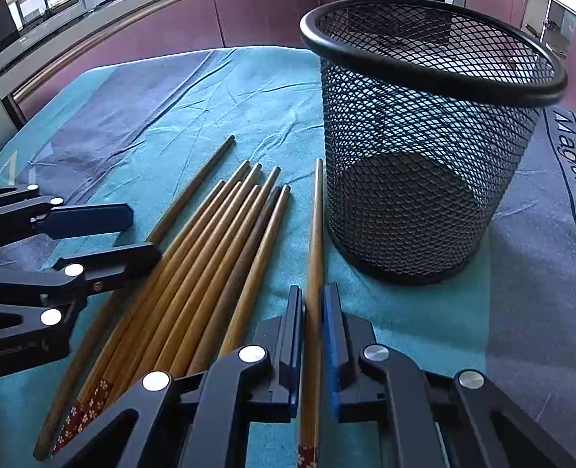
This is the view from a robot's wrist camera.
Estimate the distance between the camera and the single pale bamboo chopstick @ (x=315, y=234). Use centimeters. 14.5 cm
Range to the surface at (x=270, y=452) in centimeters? 9.4 cm
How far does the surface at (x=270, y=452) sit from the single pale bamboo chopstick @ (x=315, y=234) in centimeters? 9.8 cm
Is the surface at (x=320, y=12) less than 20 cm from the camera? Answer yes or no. yes
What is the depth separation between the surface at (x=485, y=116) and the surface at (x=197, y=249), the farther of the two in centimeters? 9.0 cm
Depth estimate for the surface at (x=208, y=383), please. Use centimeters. 6.4 cm
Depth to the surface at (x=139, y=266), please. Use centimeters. 14.0 cm
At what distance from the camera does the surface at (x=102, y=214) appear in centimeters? 15.3 cm
